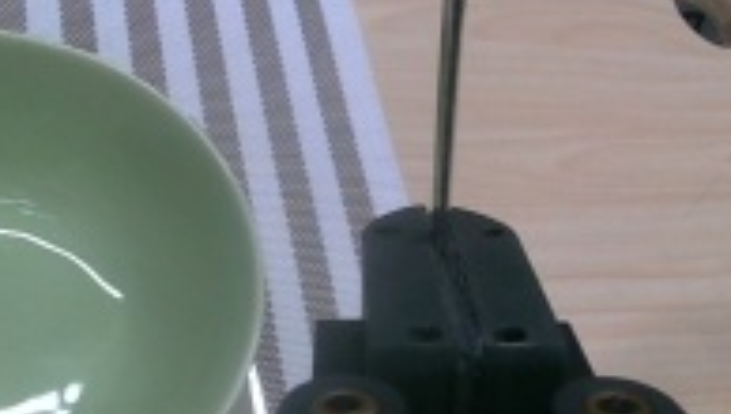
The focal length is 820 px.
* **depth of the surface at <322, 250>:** 28.1 cm
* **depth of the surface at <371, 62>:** 33.0 cm
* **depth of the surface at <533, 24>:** 37.9 cm
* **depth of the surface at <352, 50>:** 32.9 cm
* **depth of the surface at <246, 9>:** 31.8 cm
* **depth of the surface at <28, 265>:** 22.6 cm
